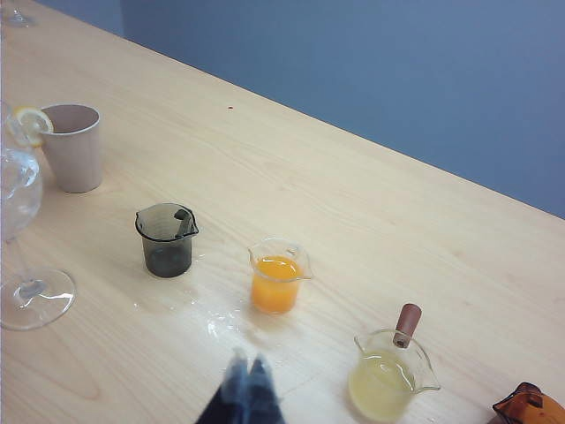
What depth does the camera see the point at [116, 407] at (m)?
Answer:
0.33 metres
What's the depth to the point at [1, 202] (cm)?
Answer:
29 centimetres
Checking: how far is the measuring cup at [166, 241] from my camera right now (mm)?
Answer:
405 millimetres
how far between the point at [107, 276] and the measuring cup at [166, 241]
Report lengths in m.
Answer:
0.08 metres
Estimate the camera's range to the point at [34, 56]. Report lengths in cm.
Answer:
79 centimetres
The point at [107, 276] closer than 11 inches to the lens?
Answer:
no
